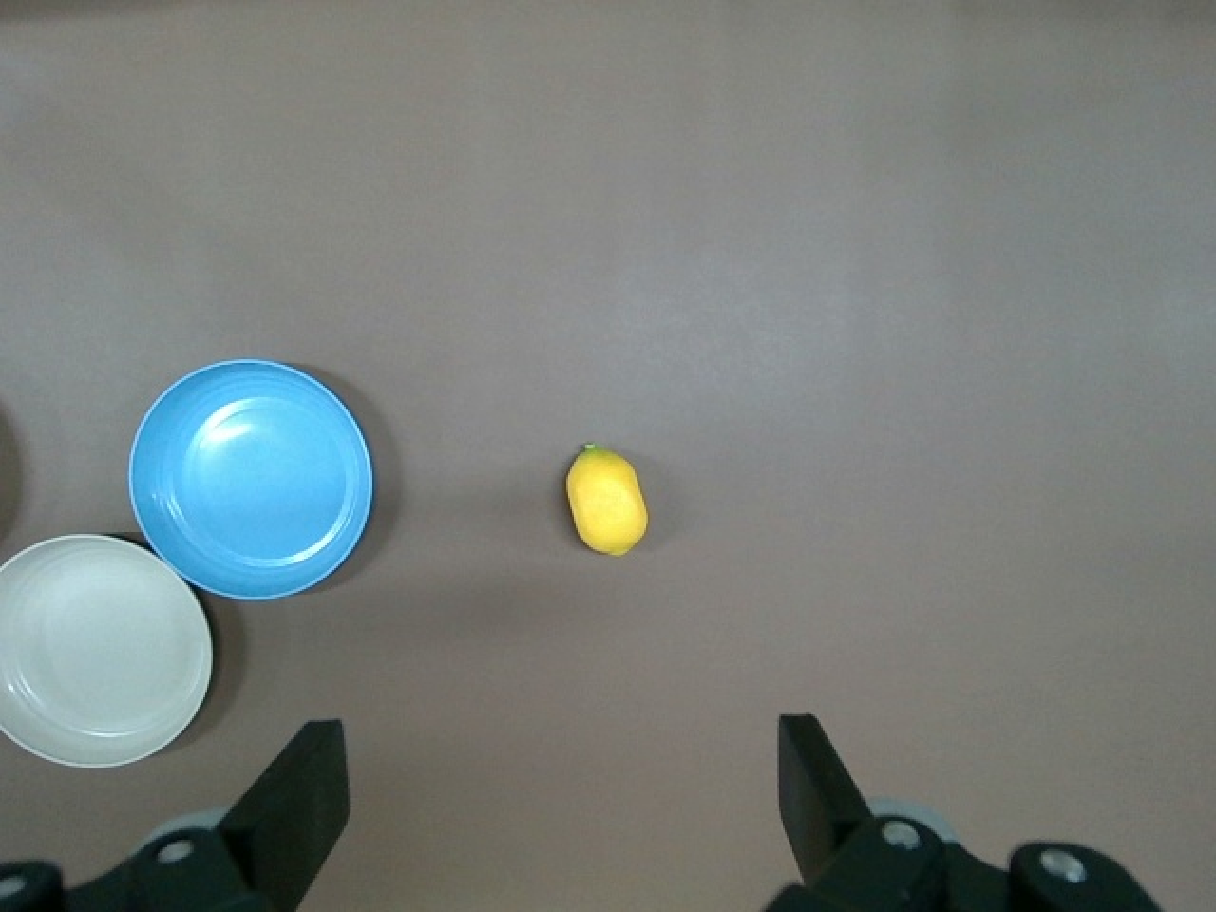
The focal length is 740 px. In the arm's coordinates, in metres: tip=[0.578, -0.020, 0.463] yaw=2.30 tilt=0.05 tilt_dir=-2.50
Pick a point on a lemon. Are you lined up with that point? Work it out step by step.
Lemon: at (601, 479)
Spot straight below the gripper: (591, 500)
Offset right in the image ≈ 0.008 m
Offset up in the image ≈ 0.017 m
Image right, in the arm's axes = (cos(yaw), sin(yaw)) = (cos(2.30), sin(2.30)) = (-0.666, 0.746)
Image up, in the arm's axes = (-sin(yaw), cos(yaw)) = (-0.746, -0.666)
Move = offset right × image right + offset up × image up = 0.008 × (-0.666, 0.746) + 0.017 × (-0.746, -0.666) = (-0.018, -0.005) m
New position = tip + move = (0.578, -0.020) + (-0.018, -0.005) = (0.560, -0.025) m
Distance to move = √((-0.018)² + (-0.005)²) = 0.019 m
Lined up (within 0.02 m)? 0.019 < 0.02, so yes
